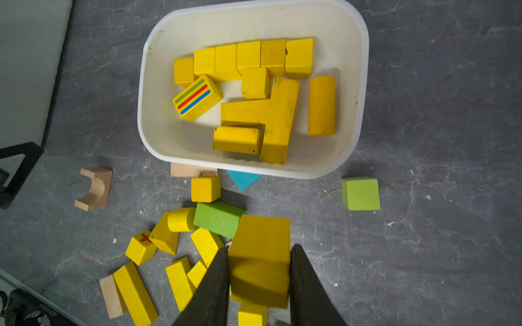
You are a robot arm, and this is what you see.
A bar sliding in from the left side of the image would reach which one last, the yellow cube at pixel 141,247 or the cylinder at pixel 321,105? the cylinder
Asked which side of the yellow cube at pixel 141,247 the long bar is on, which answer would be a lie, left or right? left
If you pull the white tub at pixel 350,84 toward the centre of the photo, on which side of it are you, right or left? left
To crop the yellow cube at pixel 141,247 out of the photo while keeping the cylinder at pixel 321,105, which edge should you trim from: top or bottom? bottom
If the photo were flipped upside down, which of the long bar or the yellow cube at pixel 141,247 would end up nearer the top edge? the yellow cube
